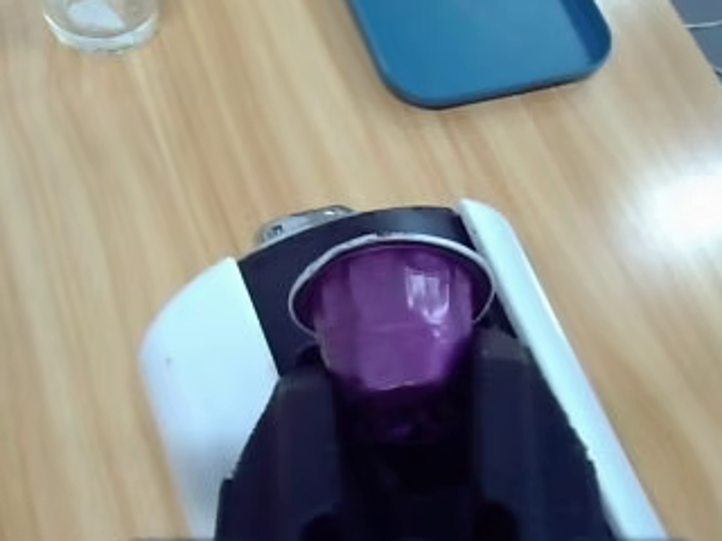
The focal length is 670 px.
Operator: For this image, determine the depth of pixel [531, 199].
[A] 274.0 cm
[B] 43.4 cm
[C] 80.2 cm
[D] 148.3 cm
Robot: B
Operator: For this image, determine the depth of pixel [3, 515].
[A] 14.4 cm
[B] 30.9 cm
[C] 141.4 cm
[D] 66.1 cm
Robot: B
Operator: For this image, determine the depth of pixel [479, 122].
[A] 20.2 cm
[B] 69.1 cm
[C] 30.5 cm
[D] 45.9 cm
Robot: D
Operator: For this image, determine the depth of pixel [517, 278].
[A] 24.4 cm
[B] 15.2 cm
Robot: B
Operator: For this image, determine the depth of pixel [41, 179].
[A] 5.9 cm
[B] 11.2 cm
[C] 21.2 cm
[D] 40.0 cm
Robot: D
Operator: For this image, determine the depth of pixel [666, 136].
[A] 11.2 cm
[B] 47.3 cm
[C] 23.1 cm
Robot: B
